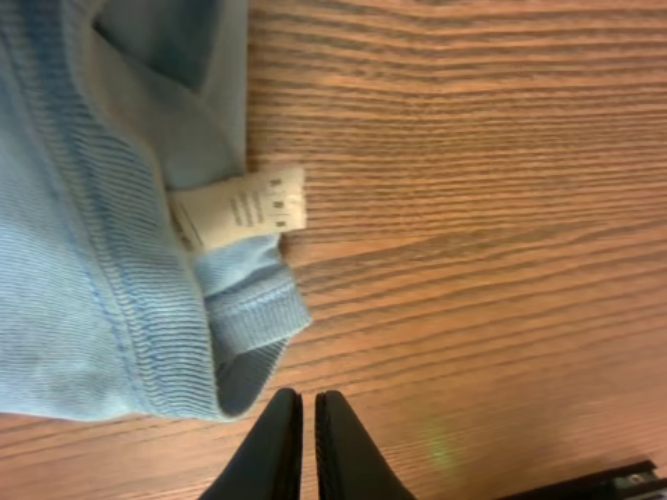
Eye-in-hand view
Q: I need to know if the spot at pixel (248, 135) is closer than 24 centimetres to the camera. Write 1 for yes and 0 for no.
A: 1
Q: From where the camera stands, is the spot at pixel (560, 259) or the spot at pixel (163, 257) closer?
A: The spot at pixel (163, 257)
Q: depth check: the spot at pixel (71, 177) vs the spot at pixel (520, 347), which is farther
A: The spot at pixel (520, 347)
